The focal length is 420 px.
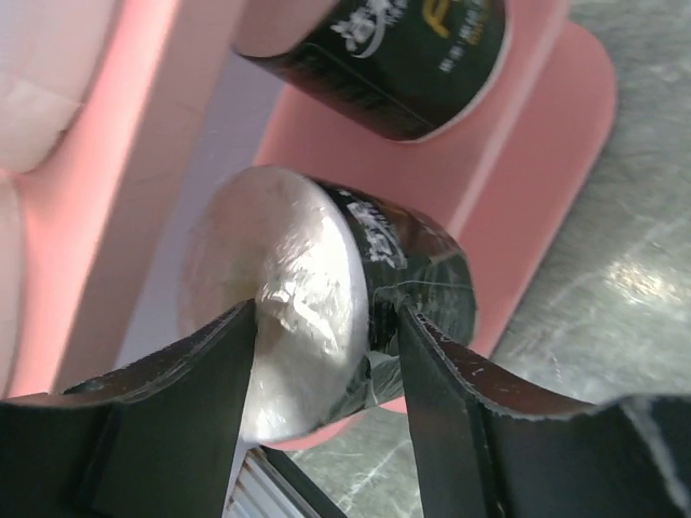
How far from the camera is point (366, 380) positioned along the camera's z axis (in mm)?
139

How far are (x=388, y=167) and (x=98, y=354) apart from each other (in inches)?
7.22

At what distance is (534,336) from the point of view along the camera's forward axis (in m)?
0.374

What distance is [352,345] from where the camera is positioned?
0.131 metres

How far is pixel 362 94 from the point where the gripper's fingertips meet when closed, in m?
0.102

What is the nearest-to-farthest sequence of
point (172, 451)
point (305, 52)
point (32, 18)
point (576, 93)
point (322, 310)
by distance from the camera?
point (172, 451), point (32, 18), point (322, 310), point (305, 52), point (576, 93)

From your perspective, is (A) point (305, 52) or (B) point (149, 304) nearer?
(A) point (305, 52)

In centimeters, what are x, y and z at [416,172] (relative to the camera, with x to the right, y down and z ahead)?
(4.1, -5.1, 24.0)

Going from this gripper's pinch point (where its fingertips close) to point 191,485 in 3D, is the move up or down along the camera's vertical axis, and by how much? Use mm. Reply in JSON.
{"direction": "down", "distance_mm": 30}

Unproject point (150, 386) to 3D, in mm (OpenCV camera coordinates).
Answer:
(-35, 23, 76)

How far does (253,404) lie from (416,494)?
0.350 metres

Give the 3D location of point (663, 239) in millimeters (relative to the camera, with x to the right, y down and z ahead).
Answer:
(248, -18, 325)

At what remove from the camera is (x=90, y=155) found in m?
0.109

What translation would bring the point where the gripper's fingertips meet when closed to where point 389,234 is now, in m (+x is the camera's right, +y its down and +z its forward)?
(0.022, -0.027, 0.004)

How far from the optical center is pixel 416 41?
17.3 cm

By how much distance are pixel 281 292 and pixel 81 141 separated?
0.074 metres

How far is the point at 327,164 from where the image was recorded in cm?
28.1

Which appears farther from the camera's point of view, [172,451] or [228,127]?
[228,127]

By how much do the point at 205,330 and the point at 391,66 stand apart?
5.22 inches

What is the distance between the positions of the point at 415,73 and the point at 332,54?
0.137 ft

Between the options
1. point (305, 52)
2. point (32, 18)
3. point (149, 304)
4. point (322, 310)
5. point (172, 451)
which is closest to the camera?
point (172, 451)

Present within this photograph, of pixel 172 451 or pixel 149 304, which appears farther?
pixel 149 304

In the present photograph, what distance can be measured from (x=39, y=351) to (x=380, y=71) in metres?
0.158

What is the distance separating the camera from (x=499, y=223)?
0.379 meters

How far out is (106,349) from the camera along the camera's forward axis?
11.8cm

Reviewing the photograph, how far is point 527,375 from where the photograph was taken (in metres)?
0.374

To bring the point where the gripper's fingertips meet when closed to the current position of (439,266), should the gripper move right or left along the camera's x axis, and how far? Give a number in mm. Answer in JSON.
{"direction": "right", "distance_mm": 46}
